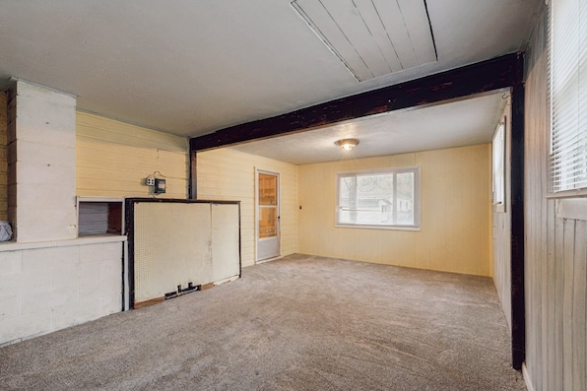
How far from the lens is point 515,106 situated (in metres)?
1.97

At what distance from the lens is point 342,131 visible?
3.86 meters

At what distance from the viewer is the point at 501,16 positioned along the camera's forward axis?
1608mm

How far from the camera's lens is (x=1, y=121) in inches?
104

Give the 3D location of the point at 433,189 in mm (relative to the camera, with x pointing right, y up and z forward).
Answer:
(2745, 112, 5031)

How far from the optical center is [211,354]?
212cm

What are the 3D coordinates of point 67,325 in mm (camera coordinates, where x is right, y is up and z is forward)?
(-2329, -1340, 2602)

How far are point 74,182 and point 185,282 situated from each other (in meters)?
1.83

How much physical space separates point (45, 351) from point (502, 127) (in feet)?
16.4

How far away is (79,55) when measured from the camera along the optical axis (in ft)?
6.72

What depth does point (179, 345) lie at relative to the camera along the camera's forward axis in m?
2.26

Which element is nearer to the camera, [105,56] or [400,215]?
[105,56]

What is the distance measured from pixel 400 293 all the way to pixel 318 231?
3.05 metres

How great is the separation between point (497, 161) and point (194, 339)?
13.6 feet

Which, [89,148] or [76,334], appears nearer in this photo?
[76,334]

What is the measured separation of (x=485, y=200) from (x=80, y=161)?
618 centimetres

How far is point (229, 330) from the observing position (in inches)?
99.8

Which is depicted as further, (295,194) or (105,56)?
(295,194)

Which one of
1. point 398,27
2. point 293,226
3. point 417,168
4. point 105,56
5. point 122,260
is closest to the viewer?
point 398,27

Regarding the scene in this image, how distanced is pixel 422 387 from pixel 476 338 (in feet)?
3.46

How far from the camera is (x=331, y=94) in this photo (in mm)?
2754

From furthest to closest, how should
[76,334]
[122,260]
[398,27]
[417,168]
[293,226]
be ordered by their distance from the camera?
[293,226], [417,168], [122,260], [76,334], [398,27]

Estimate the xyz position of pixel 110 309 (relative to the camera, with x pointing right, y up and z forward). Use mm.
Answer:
(-2114, -1323, 2928)
